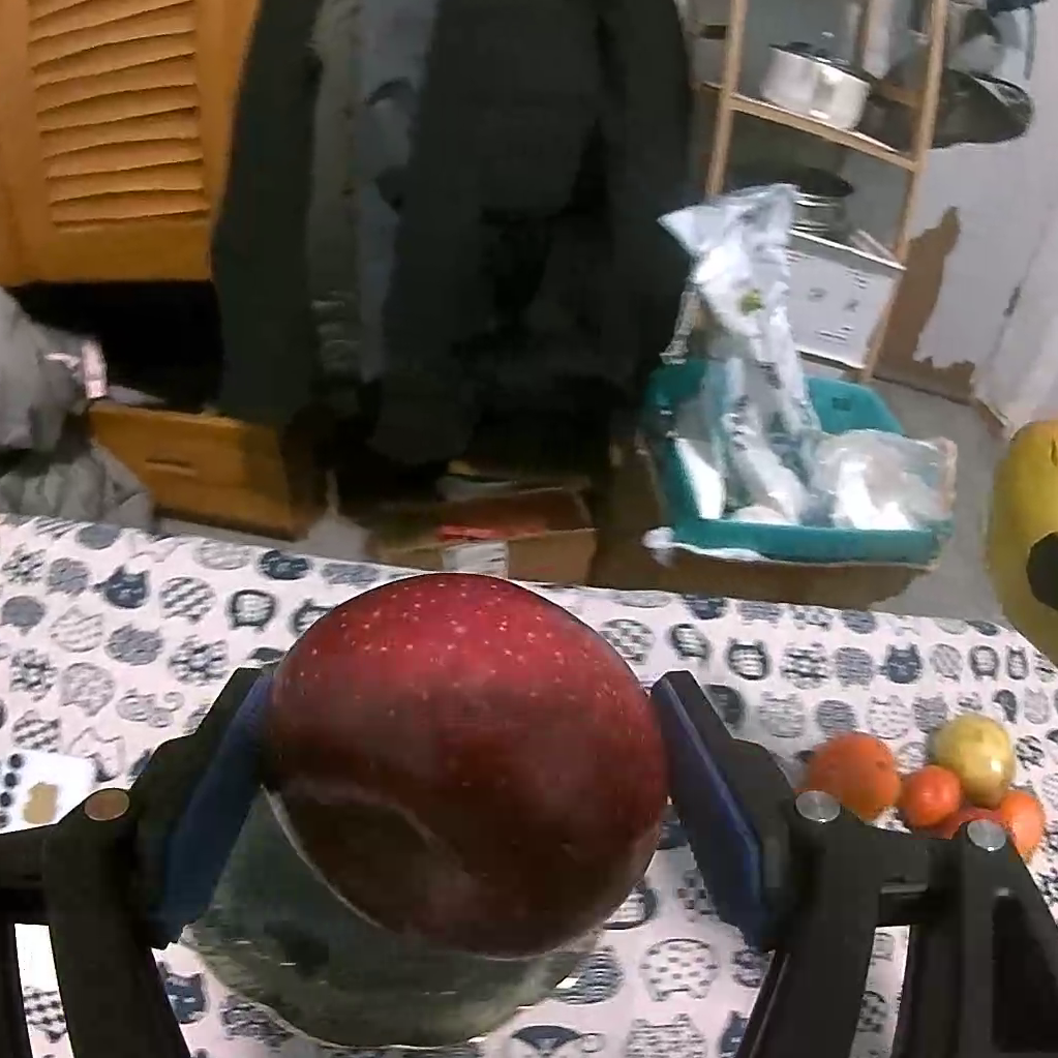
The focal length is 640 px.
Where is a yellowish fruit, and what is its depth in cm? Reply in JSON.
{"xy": [970, 743], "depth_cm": 31.5}
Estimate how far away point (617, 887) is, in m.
0.09
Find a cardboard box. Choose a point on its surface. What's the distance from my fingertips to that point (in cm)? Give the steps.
Where the fingertips would meet: pixel (456, 675), depth: about 13.1 cm
Cardboard box: pixel (540, 533), depth: about 80.6 cm
Ahead = object depth - fingertip depth = 80.6 - 13.1 = 67.5 cm
Right of the fingertips: about 10.5 cm
Down from the fingertips: about -0.5 cm
Total distance = sqrt(ahead^2 + right^2 + down^2) = sqrt(67.5^2 + 10.5^2 + (-0.5)^2) = 68.3 cm
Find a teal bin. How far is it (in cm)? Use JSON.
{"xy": [844, 406], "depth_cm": 73.9}
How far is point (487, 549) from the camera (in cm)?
77.8
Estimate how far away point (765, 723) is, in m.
0.38
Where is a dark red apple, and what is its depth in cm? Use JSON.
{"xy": [464, 752], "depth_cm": 8.0}
